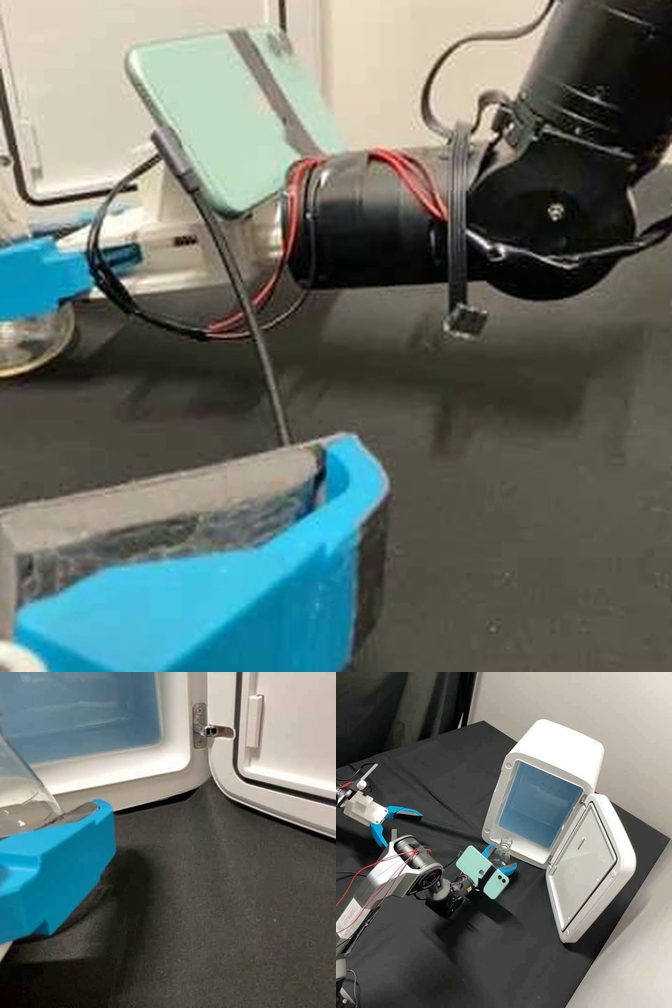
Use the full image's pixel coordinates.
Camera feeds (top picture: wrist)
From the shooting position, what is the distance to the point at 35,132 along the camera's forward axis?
592 mm

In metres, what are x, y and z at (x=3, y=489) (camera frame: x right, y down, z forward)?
(-0.134, 0.062, 0.330)

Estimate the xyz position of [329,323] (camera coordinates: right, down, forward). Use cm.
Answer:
(-0.4, -0.7, 46.3)

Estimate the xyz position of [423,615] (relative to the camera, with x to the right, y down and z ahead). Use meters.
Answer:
(0.027, 0.090, 0.275)

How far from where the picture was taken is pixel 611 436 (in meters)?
0.37

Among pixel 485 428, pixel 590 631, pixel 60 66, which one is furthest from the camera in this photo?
pixel 60 66

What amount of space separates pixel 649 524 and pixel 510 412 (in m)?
0.08

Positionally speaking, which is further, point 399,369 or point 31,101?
point 31,101

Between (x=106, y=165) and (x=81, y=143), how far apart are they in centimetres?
2.2

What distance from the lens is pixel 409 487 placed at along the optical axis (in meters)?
0.33

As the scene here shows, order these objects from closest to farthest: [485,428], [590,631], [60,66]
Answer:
1. [590,631]
2. [485,428]
3. [60,66]

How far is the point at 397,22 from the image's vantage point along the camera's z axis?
0.72 m

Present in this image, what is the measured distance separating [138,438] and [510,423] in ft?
0.53

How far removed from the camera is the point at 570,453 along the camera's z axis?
0.36m

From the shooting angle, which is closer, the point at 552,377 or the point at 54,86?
the point at 552,377

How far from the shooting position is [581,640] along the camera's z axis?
26.8 centimetres

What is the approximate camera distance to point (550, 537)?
310 millimetres

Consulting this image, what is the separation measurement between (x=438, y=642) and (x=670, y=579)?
3.27 inches

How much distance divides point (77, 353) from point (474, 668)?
0.27 meters

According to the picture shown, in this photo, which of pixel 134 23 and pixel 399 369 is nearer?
pixel 399 369

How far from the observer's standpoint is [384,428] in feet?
1.22

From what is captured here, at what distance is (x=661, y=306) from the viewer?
1.562 ft
